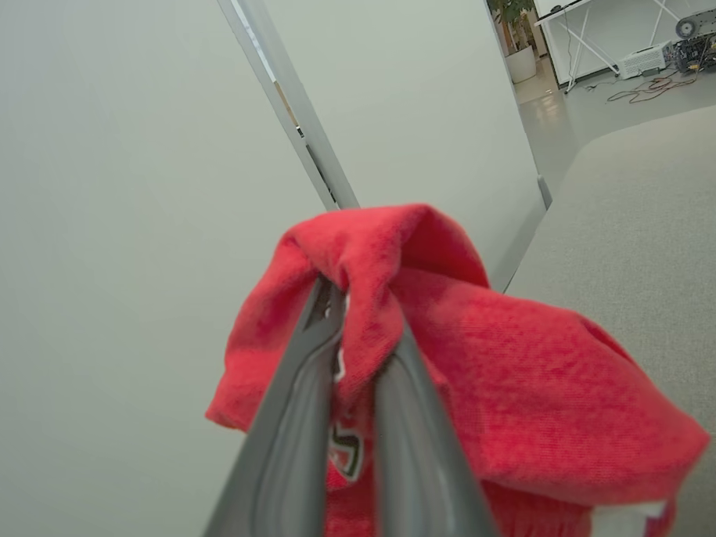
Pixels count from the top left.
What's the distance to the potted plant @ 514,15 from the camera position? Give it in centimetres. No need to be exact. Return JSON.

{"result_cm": 439}

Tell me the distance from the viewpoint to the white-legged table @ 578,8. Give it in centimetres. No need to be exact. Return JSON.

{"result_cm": 312}

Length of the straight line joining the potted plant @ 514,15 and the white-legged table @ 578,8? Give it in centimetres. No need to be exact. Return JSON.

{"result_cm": 150}

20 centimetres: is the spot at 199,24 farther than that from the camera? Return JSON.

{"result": true}

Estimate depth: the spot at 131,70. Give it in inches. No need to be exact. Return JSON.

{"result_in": 19}

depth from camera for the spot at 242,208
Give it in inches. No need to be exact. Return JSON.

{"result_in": 23}

